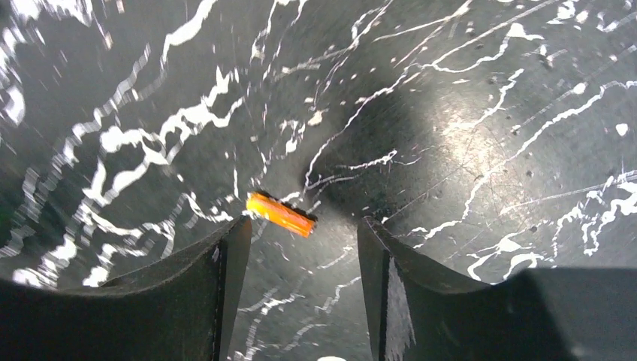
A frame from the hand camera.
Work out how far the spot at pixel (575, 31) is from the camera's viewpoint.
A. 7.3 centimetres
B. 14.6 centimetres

B. 14.6 centimetres

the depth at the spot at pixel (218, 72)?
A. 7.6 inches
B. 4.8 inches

A. 7.6 inches

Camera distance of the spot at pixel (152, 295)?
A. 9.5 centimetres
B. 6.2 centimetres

B. 6.2 centimetres

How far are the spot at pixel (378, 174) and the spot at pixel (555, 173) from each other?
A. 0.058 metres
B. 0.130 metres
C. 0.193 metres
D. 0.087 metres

D. 0.087 metres

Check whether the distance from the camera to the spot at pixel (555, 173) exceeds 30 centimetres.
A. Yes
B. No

B. No

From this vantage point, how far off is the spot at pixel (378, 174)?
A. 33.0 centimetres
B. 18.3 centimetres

B. 18.3 centimetres

